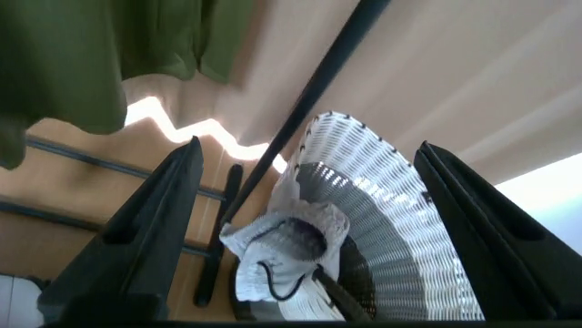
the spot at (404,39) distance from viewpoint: 536 millimeters
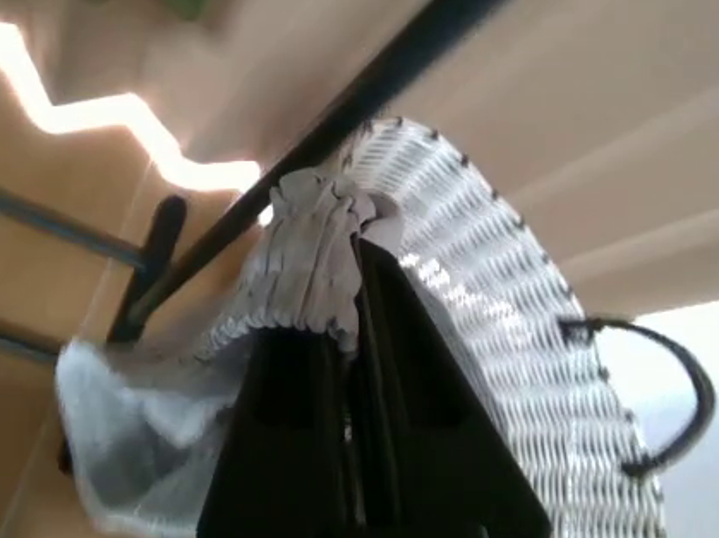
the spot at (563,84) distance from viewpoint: 588 millimeters
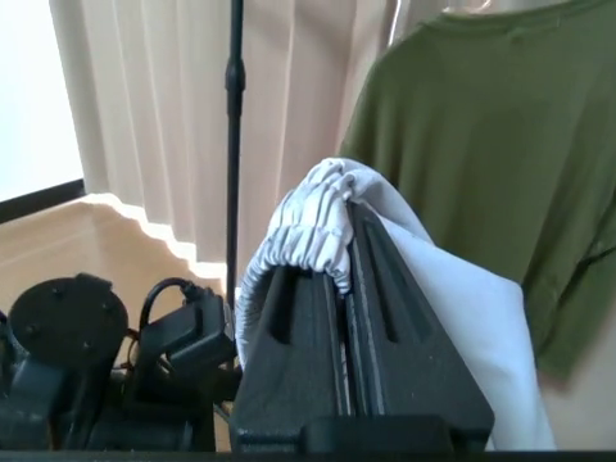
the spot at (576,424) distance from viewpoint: 763 millimeters
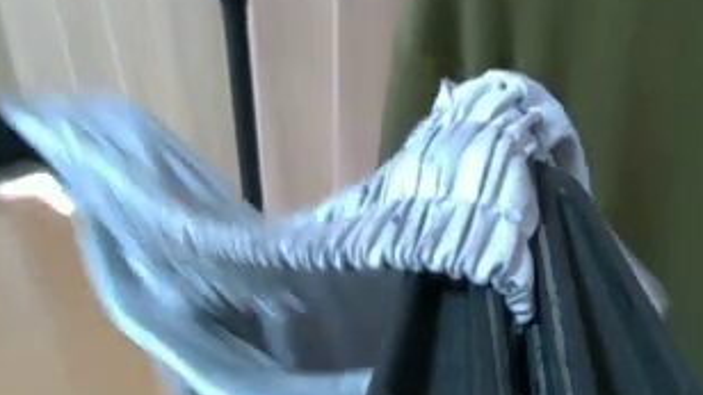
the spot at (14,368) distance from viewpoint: 1243 millimeters
